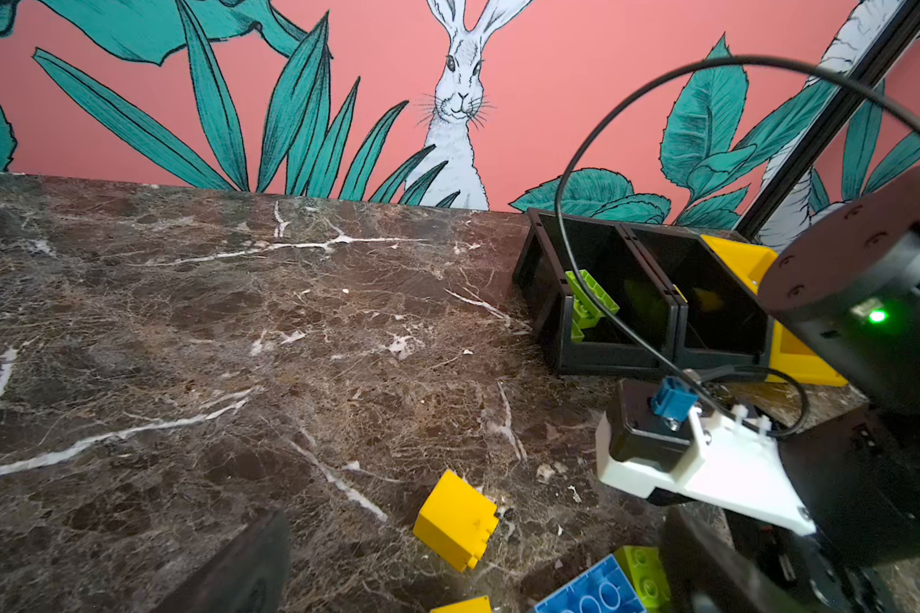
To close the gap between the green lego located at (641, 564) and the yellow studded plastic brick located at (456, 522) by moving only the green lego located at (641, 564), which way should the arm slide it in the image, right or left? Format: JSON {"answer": "left"}
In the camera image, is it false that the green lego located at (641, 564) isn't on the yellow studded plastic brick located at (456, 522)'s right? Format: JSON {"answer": "yes"}
